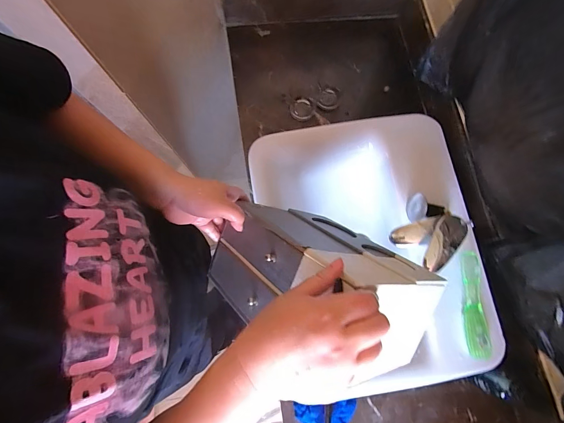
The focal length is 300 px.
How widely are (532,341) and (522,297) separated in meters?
0.102

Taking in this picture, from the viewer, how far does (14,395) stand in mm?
171

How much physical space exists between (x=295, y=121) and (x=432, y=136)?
319mm

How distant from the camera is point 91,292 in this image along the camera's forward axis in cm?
22.1

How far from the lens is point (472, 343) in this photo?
0.585 m

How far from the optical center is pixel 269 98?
0.785 m

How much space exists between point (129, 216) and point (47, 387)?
13.3 centimetres

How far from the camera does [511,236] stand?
0.562 meters

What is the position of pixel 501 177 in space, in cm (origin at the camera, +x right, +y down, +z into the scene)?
(41.3, -6.6, 57.6)

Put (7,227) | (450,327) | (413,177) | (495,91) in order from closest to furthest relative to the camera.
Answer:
(7,227), (495,91), (450,327), (413,177)

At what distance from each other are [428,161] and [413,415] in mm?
550

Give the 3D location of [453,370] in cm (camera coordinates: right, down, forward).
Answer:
(32.2, 29.8, 59.1)

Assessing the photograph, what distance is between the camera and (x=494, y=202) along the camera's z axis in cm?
61.0

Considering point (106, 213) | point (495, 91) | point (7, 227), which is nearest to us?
point (7, 227)

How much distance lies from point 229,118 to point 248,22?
45.6 centimetres

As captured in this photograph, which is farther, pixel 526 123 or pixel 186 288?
pixel 526 123

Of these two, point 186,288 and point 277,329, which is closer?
point 277,329

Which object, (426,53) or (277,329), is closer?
(277,329)

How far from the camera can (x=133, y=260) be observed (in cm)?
25.9

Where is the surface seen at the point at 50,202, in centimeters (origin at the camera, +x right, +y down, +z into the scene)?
(-15.9, -0.7, 20.8)

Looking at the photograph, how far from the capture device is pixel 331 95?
0.756 m

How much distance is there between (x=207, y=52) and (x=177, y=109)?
0.614 ft

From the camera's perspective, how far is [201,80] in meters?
0.896
